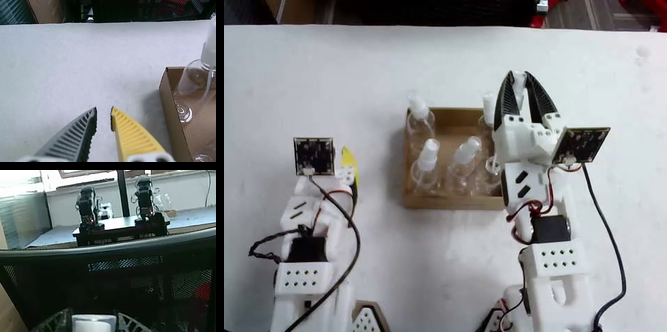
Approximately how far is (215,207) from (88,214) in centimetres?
119.0

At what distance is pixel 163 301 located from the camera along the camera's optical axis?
61.5cm

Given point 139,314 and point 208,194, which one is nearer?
point 139,314

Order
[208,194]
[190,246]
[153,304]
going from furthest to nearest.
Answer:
[208,194] → [153,304] → [190,246]

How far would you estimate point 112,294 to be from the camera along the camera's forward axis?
1.978 ft

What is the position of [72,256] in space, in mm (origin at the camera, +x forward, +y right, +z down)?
(515, -60, 10)

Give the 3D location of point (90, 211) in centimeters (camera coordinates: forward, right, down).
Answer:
(122.5, -6.9, -15.8)

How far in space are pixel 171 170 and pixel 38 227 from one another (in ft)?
3.279

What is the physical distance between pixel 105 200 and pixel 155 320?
168.4 cm

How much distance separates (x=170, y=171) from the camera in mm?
2139

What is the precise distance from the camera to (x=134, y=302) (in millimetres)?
617

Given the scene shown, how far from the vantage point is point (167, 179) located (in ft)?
7.055

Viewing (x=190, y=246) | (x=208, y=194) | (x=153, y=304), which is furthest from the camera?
(x=208, y=194)

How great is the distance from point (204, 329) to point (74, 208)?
5.897 ft

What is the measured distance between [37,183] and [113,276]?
1787mm

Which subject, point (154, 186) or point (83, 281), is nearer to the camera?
point (83, 281)

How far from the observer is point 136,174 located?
220.8 cm

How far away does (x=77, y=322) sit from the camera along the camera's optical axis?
0.130 m

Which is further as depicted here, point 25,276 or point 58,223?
point 58,223

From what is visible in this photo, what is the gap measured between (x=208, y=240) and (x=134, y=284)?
6.50 inches

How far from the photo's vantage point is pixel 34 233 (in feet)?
6.673

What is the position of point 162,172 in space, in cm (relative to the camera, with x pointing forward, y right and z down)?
(214.3, 37.9, -53.9)

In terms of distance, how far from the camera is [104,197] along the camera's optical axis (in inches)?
88.37
